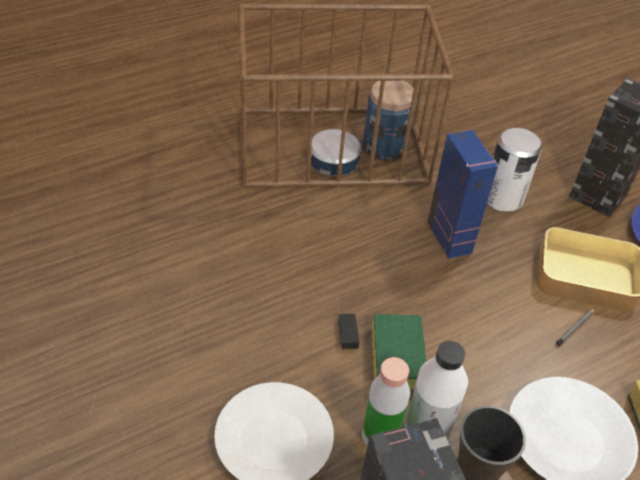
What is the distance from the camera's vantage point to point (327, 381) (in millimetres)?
994

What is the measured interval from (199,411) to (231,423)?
1.90 inches

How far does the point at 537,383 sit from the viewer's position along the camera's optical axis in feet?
3.223

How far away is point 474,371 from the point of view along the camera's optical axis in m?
1.017

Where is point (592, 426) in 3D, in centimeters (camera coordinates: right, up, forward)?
(33.9, -23.2, 96.6)

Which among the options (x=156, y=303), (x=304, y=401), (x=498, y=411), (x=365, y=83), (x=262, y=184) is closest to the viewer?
(x=498, y=411)

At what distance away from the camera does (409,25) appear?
1592mm

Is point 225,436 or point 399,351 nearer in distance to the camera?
point 225,436

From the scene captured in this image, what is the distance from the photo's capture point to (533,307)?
1098mm

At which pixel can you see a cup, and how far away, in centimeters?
(489,443), 92.7 centimeters

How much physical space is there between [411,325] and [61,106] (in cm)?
73.8

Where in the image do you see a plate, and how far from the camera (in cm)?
(574,431), 96.0 cm

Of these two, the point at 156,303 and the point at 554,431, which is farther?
the point at 156,303

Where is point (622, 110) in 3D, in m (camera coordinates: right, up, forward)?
(0.433, 0.186, 1.114)

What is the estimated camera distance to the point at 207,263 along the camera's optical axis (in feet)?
3.673

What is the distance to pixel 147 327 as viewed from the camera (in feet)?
3.399

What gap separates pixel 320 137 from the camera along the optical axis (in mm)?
1274

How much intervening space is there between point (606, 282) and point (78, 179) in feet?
2.685

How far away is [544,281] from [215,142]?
578mm
